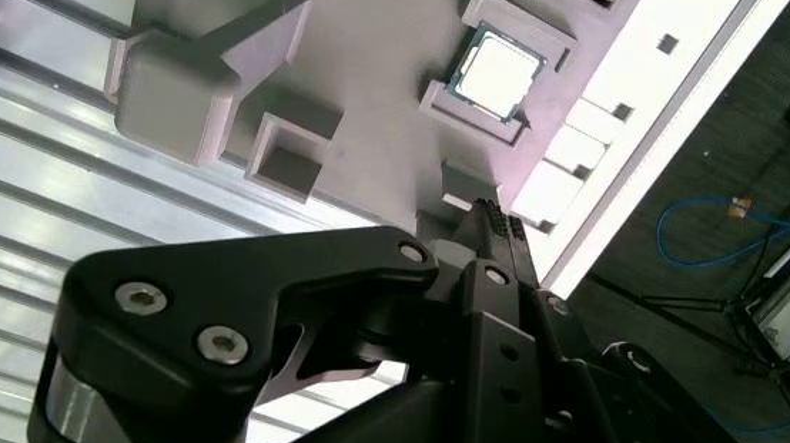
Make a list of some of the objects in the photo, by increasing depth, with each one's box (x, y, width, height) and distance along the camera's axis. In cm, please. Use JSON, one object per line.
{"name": "gray plastic block", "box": [419, 80, 107, 67], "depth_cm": 28.8}
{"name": "gray plastic block", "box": [442, 161, 56, 50], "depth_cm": 29.9}
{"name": "gray plastic block", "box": [245, 95, 97, 107], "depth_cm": 30.6}

